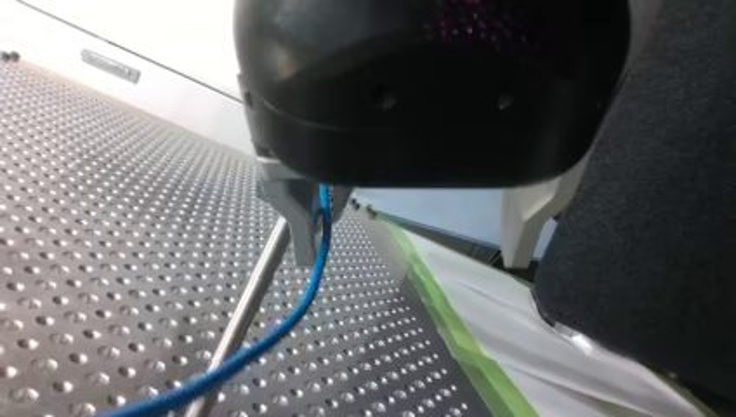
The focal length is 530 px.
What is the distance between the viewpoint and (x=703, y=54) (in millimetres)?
774

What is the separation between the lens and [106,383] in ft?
0.706

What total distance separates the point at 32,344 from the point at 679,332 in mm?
774

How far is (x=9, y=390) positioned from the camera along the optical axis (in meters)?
0.188

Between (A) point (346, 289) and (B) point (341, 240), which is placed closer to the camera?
(A) point (346, 289)

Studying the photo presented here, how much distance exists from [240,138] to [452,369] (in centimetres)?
96.9

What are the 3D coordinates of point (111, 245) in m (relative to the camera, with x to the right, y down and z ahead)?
(-0.162, 0.013, 0.327)

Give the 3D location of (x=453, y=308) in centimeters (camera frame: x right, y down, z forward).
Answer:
(8.3, 8.7, 55.0)

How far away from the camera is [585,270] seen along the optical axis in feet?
2.634

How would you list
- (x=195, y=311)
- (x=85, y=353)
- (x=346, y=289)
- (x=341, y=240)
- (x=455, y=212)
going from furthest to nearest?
1. (x=455, y=212)
2. (x=341, y=240)
3. (x=346, y=289)
4. (x=195, y=311)
5. (x=85, y=353)

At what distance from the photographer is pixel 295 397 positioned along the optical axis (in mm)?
271

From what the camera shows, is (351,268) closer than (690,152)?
Yes

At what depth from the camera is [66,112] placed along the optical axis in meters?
0.562

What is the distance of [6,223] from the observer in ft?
0.962

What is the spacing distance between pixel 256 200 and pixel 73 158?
189 millimetres

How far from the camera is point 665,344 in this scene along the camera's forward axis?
74.4 cm

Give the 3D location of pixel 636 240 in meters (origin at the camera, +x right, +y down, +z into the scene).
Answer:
(0.382, 0.023, 0.773)

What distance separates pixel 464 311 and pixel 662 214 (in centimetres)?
39.4

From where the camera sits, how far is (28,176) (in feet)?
1.199

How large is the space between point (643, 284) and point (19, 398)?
76.9 centimetres

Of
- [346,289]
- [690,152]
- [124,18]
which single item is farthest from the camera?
[124,18]

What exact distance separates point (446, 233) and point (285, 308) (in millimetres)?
592

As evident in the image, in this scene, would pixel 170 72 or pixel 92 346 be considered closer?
pixel 92 346
